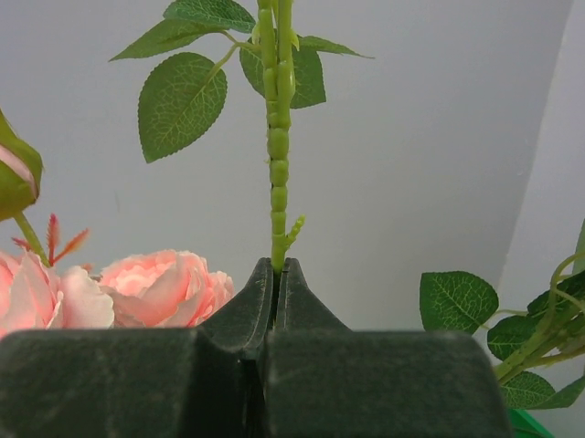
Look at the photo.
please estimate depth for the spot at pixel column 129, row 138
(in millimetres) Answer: About 389 mm.
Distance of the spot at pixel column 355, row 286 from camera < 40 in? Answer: Yes.
